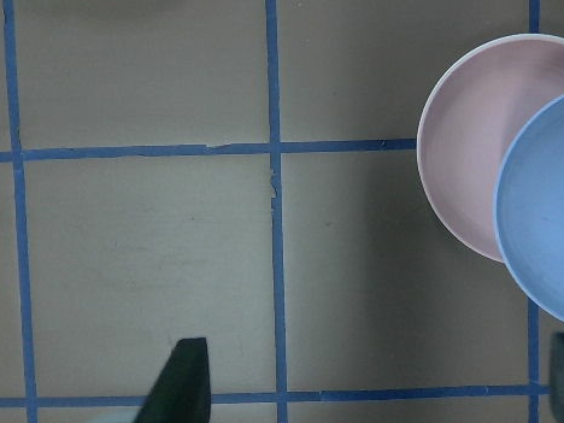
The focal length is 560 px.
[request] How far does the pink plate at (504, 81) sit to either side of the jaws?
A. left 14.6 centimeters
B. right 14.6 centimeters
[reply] B
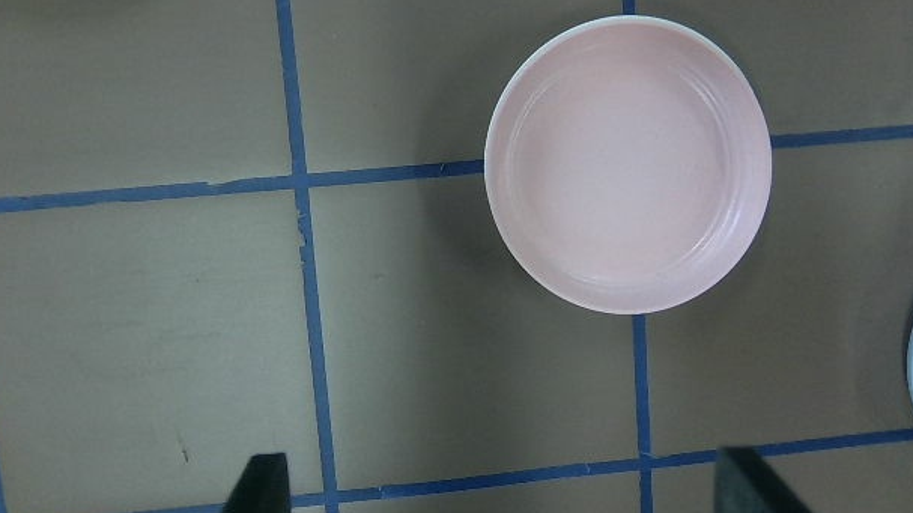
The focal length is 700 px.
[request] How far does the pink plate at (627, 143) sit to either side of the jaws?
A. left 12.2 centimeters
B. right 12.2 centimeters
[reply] B
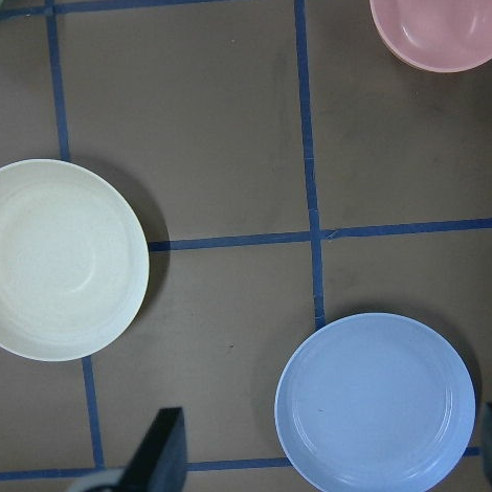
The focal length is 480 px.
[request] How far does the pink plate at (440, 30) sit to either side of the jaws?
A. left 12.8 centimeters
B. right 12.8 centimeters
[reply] B
